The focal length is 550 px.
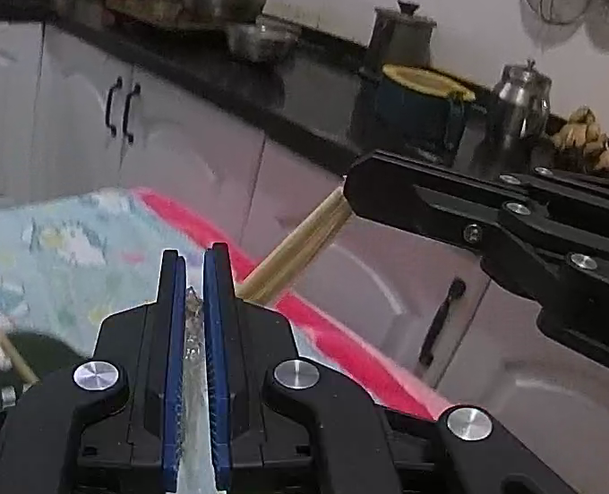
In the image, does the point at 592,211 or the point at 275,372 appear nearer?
the point at 275,372

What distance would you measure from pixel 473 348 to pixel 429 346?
0.056 metres

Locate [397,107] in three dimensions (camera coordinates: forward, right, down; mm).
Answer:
(789, 140, -198)

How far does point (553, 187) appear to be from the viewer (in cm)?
16.5

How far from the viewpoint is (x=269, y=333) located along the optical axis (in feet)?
0.322

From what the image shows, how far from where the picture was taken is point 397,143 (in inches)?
29.60

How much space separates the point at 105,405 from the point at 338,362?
0.524 m

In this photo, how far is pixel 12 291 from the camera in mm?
534

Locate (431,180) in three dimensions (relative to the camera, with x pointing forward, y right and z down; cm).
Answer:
(15.1, 3.6, -1.7)

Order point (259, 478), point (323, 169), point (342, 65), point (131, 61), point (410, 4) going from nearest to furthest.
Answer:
point (259, 478)
point (323, 169)
point (131, 61)
point (410, 4)
point (342, 65)

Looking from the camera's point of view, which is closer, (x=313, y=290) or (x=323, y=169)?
(x=323, y=169)

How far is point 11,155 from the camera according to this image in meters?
1.332

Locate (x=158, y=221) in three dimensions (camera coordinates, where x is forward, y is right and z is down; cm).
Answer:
(74.6, -20.2, -3.4)

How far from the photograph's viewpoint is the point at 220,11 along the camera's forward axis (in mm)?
1144

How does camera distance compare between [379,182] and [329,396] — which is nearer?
[329,396]

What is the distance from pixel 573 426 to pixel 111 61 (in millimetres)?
1045

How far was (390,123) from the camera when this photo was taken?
0.808 meters

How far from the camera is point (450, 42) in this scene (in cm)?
113.3

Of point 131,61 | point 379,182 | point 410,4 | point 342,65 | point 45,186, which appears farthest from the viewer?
point 45,186

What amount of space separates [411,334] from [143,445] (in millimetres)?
661

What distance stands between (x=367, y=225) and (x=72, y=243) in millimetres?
375

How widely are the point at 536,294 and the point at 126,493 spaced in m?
0.100

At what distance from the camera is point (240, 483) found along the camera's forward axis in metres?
0.073
